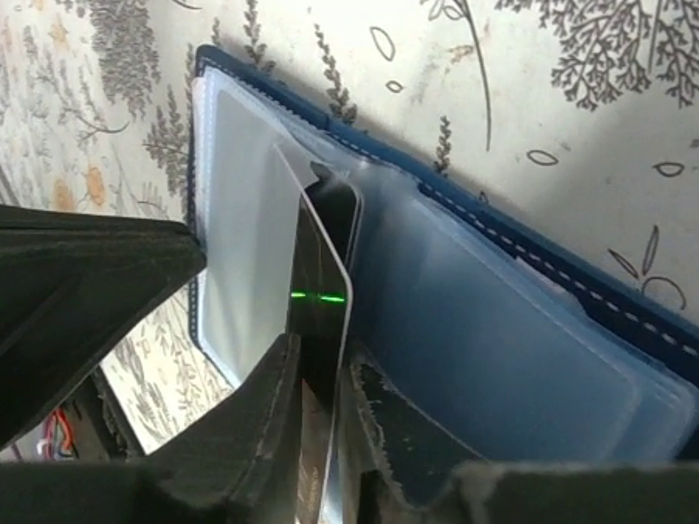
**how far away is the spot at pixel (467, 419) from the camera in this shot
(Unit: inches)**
Roughly 5.0 inches from the viewpoint.

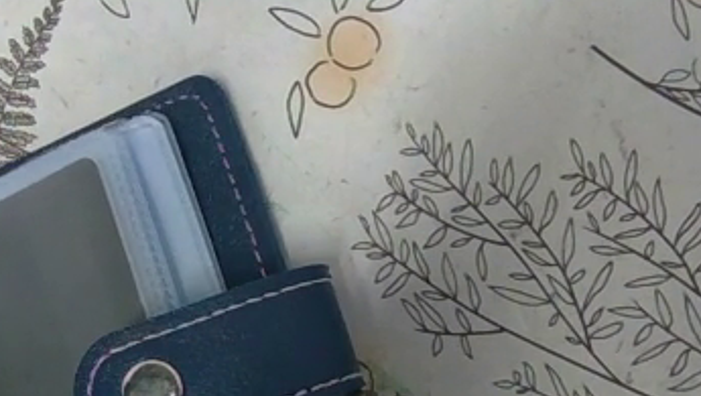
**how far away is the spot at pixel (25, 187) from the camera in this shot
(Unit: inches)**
Roughly 6.2 inches from the viewpoint.

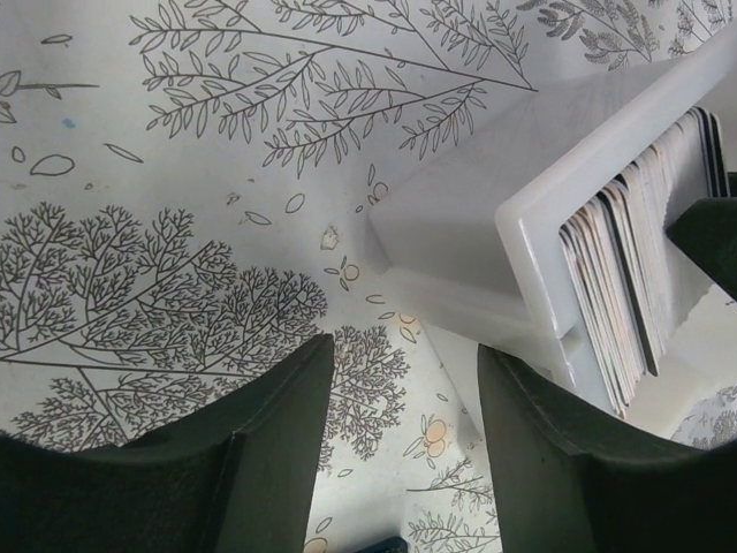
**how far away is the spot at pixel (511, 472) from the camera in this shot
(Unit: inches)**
Roughly 3.7 inches from the viewpoint.

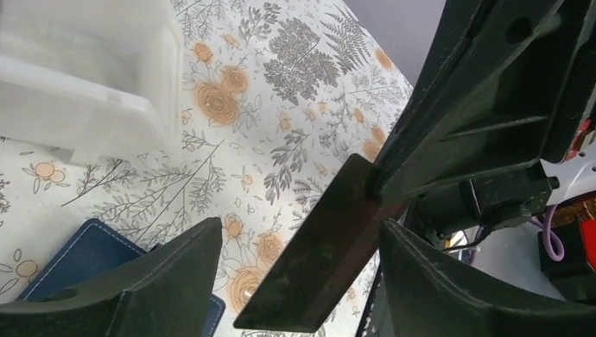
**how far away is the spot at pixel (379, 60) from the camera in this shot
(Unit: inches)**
Roughly 23.7 inches from the viewpoint.

